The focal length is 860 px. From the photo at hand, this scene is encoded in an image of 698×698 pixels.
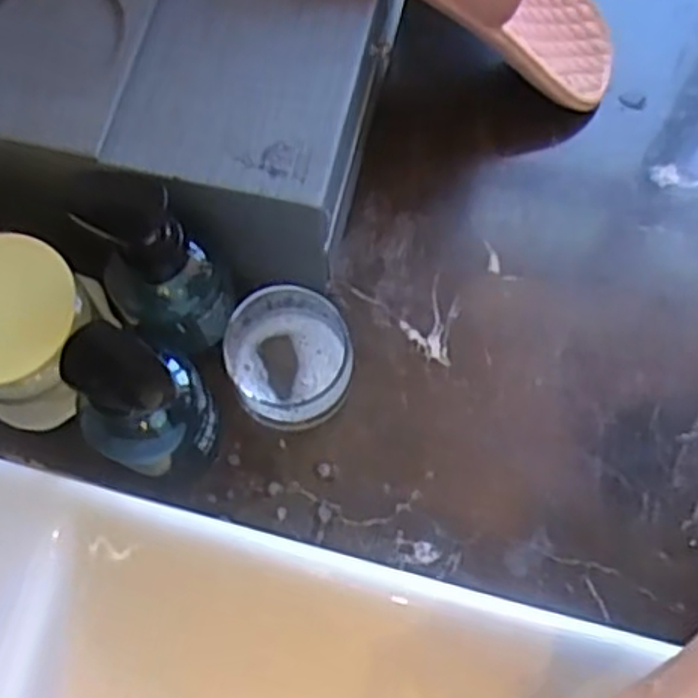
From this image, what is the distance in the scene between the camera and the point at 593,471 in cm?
52.7

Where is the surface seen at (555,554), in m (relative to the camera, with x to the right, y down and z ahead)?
(0.116, 0.115, 0.511)

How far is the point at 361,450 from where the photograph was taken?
52.8 cm

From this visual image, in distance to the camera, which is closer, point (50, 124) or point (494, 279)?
point (50, 124)

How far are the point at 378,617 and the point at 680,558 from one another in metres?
0.213

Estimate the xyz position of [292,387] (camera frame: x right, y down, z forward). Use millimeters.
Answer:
(-34, 22, 517)

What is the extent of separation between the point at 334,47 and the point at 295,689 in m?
0.323

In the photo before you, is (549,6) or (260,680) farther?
(549,6)

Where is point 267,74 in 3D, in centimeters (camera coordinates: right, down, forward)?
(-4.5, -15.1, 46.1)

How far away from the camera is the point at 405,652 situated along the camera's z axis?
1.264ft

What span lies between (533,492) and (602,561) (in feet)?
0.169

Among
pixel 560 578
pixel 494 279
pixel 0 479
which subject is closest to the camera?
pixel 0 479

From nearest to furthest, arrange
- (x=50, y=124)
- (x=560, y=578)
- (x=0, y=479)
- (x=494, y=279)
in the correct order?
1. (x=0, y=479)
2. (x=50, y=124)
3. (x=560, y=578)
4. (x=494, y=279)

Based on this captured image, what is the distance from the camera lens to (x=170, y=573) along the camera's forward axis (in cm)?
38.8

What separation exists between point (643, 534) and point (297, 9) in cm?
35.8

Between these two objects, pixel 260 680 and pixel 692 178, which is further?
pixel 692 178

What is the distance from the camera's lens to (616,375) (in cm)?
54.1

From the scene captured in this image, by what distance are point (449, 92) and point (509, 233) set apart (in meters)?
0.115

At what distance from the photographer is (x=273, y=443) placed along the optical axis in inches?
20.90

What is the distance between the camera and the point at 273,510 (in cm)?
51.7

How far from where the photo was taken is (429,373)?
544 mm

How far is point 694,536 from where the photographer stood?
51.4 cm

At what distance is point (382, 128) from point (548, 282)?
15.3cm
